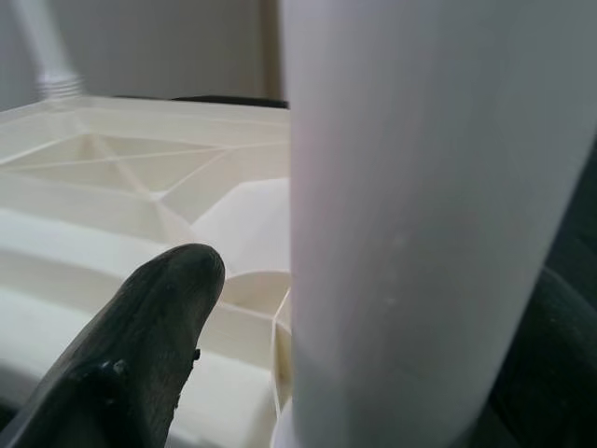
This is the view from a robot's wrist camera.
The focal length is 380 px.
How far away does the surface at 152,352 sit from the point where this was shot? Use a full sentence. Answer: In this image, the depth of the surface at 152,352 is roughly 6.2 cm.
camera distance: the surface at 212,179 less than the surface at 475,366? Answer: nope
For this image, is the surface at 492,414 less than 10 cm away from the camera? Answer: yep
